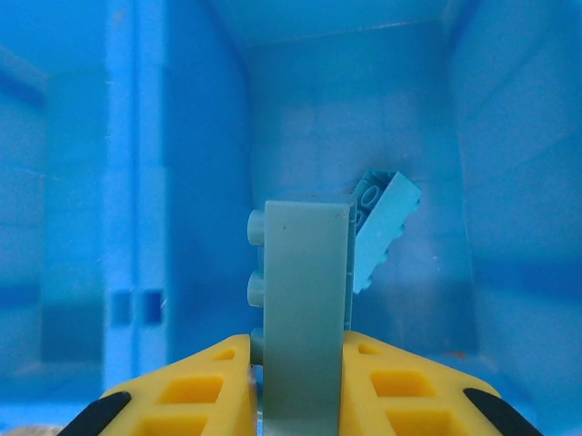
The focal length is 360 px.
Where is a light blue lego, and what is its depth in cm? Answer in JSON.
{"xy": [302, 288], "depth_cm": 7.8}
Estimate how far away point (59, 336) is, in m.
0.23
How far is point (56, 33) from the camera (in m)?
0.21
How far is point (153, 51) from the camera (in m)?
0.12
